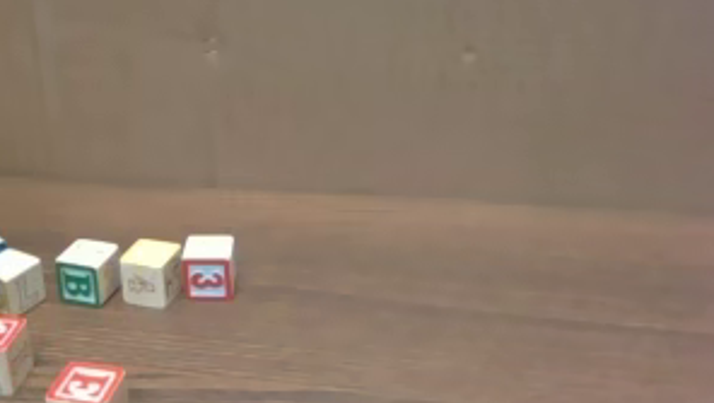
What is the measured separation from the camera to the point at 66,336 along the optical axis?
0.441 metres

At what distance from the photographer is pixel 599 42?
0.578 metres

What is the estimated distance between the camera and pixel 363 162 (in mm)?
626

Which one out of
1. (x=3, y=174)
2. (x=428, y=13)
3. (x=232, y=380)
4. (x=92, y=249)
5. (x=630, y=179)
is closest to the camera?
(x=232, y=380)

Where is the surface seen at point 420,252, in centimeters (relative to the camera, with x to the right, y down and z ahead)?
(4.1, 3.5, 55.5)

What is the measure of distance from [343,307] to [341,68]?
19.9cm

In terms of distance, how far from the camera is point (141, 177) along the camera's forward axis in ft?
2.126

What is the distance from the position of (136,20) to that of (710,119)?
42.0cm

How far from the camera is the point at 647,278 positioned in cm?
53.2

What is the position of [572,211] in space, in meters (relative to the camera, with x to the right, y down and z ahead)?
(0.156, 0.007, 0.619)

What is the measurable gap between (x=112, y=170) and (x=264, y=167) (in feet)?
0.438

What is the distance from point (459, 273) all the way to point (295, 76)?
0.642ft

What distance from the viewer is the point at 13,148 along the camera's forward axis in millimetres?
648

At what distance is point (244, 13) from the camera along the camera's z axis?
0.584 meters

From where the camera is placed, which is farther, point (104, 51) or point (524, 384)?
point (104, 51)

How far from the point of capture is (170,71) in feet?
1.992

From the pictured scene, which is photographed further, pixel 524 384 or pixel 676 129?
pixel 676 129

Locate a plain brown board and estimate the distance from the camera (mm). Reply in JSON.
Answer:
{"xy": [536, 1], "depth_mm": 569}
